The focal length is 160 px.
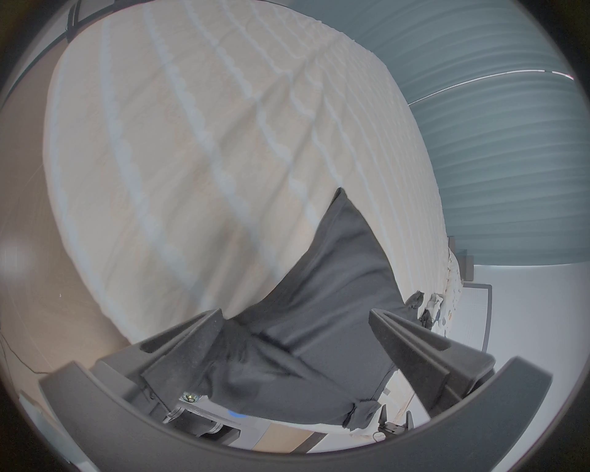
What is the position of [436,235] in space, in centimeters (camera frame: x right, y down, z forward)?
(78.1, -0.5, 69.6)

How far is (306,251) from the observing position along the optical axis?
0.191m

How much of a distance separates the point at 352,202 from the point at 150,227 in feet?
0.858

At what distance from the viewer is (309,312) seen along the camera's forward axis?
0.184m

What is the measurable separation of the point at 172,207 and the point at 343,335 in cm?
27.8

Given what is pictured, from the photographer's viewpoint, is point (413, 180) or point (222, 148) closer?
point (222, 148)

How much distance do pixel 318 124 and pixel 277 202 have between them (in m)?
0.152

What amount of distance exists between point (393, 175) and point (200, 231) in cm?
44.5

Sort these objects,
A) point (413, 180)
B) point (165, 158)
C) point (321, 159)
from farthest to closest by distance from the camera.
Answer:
point (413, 180) → point (321, 159) → point (165, 158)

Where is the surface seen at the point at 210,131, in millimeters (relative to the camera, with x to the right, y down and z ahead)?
(-83, -103, 129)

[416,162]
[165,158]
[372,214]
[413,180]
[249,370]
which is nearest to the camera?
[165,158]

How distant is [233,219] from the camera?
146 mm

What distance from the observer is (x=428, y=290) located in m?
0.568

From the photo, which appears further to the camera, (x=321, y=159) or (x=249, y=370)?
(x=321, y=159)

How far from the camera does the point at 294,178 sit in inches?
7.30

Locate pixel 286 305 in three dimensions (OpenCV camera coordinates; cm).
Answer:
(-0.8, 7.4, 16.4)

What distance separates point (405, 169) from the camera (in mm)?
432

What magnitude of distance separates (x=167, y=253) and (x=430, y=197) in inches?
39.50

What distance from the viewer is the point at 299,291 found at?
0.568ft

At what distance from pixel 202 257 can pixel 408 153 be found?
704mm

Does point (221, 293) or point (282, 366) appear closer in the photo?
point (221, 293)

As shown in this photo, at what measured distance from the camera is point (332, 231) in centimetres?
21.3

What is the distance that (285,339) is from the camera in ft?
0.532
